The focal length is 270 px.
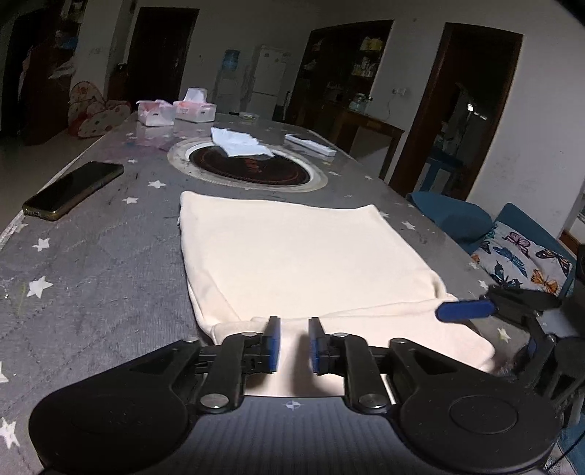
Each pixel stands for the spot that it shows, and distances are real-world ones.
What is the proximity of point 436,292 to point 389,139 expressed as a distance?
2609 millimetres

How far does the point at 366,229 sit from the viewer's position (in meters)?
0.36

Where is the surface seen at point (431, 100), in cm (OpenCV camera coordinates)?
(123.9, -142.3, 193.0)

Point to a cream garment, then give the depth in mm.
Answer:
(299,256), 266 mm

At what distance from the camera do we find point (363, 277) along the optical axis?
268mm

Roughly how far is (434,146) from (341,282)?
3177 millimetres

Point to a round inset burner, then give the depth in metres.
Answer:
[248, 168], 0.467 metres

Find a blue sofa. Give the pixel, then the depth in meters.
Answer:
(453, 213), 1.180 meters

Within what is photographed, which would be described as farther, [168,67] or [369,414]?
[168,67]

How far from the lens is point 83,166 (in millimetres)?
305

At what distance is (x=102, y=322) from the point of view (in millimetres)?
149

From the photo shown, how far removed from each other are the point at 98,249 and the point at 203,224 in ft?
0.36

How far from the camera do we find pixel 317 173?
1.778 feet

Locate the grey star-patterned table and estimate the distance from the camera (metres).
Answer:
[91, 274], 0.177 metres

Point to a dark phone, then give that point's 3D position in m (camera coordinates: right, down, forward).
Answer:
[73, 190], at (-0.276, -0.084, 0.248)

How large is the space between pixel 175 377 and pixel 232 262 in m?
0.17

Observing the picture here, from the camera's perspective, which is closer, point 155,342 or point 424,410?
point 424,410

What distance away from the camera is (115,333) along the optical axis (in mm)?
147

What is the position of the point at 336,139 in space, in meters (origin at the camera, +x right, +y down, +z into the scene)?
(0.355, -1.001, 2.137)

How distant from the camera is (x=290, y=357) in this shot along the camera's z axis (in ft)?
0.53

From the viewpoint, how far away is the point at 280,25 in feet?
11.15

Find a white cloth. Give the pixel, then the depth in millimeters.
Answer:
(238,143), 574 millimeters

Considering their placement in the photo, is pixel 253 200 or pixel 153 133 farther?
pixel 153 133
